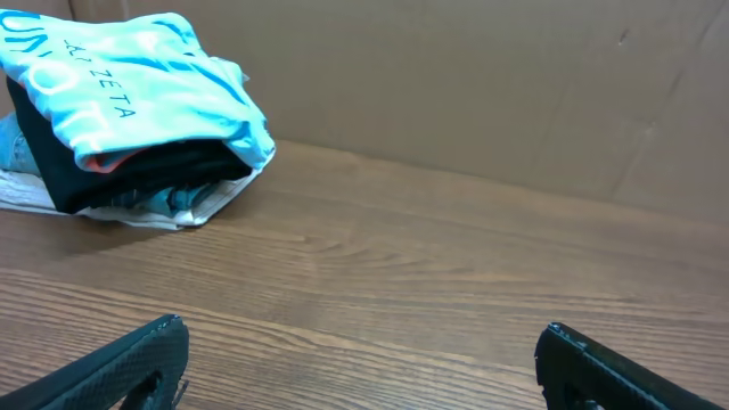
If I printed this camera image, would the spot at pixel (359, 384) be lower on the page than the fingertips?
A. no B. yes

B. yes

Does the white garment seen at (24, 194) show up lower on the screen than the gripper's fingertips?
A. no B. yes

A. no

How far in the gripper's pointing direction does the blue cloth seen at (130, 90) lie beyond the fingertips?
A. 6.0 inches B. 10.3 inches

B. 10.3 inches

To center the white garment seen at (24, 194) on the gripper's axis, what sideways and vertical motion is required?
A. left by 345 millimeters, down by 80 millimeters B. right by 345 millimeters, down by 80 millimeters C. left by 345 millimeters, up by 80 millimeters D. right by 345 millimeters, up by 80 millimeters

A. left by 345 millimeters, down by 80 millimeters

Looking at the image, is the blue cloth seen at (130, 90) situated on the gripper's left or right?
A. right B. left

B. left

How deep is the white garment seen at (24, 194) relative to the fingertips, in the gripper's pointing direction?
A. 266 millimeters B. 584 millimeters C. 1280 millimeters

A. 266 millimeters

